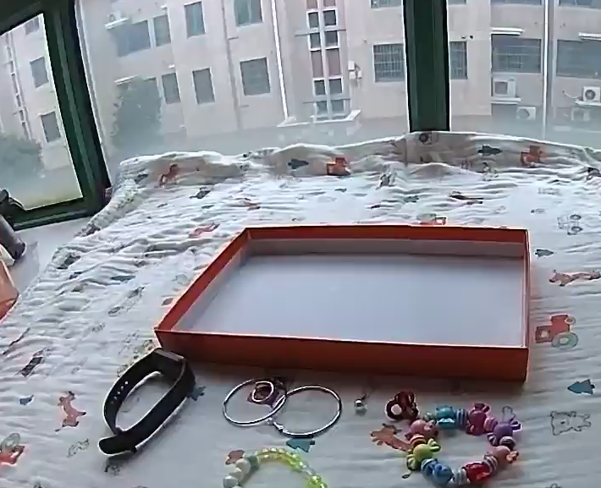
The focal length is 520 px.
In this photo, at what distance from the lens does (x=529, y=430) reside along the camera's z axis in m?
0.284

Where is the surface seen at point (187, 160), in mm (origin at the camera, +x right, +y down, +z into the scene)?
(-188, -139, 832)

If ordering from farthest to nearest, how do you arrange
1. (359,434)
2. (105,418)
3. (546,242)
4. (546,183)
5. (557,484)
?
(546,183), (546,242), (105,418), (359,434), (557,484)

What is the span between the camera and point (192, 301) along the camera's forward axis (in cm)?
48.4

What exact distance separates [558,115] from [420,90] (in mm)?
206

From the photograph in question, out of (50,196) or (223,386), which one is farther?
(50,196)

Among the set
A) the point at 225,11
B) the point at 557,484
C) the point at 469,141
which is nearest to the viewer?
the point at 557,484

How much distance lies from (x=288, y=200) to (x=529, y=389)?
450 mm

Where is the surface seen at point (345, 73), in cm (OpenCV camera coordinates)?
(5.5, -25.7, 75.4)

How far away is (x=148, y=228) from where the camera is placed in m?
0.730

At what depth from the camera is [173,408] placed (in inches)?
14.55

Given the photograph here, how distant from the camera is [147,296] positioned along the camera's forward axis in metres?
0.559

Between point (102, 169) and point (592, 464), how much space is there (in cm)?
91.7

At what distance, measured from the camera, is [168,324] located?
0.447 meters

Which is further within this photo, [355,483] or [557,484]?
[355,483]

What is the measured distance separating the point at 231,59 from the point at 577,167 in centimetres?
54.6

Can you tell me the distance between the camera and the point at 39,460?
35.6cm

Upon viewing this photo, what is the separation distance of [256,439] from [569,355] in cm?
23.4

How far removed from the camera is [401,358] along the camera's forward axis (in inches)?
13.78

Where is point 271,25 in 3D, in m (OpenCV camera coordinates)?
(-0.062, -0.333, 0.752)

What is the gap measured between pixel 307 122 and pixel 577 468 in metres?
0.660

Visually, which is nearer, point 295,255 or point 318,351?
point 318,351

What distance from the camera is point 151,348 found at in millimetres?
461
